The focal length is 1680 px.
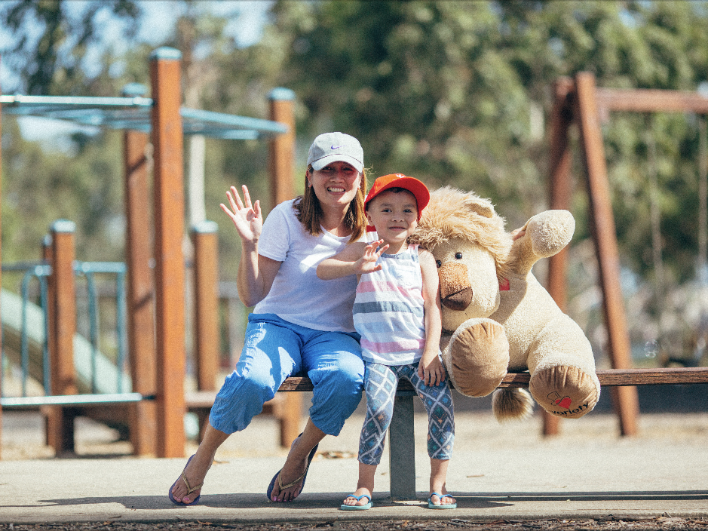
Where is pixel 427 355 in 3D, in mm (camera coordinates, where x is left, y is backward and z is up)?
(-256, -5875, -315)

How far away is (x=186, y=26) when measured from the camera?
119ft

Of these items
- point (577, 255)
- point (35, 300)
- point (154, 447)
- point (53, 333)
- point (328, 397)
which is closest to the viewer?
point (328, 397)

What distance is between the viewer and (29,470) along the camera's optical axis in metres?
8.66

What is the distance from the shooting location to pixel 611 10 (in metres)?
28.4

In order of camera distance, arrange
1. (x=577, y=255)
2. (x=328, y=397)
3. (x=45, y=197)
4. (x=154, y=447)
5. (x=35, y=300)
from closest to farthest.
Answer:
(x=328, y=397) → (x=154, y=447) → (x=35, y=300) → (x=577, y=255) → (x=45, y=197)

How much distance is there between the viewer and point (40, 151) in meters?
68.2

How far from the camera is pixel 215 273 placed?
44.2 feet

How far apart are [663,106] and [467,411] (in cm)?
746

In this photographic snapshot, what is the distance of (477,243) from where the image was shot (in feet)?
21.7

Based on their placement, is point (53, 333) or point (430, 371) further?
point (53, 333)

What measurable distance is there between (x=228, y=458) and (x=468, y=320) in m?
4.45

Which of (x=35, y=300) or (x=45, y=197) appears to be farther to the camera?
(x=45, y=197)

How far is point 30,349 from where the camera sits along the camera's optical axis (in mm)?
15476

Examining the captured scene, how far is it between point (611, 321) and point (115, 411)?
155 inches

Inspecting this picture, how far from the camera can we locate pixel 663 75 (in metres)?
29.2

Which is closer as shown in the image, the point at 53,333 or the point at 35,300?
the point at 53,333

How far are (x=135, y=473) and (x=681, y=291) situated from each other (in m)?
46.3

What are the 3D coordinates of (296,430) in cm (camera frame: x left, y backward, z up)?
(44, -1295, -127)

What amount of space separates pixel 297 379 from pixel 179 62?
5325 mm

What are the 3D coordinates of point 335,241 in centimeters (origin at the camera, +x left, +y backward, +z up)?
(7, -649, 9)

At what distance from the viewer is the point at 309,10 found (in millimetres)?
34250

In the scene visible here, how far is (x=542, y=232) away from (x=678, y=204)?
27.9m
